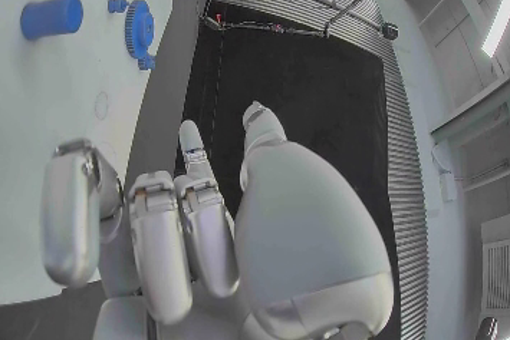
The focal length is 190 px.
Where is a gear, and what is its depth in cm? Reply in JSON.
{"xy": [138, 27], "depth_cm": 19.8}
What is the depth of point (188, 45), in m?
0.60
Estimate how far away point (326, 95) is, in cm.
131.7
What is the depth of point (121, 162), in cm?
22.3
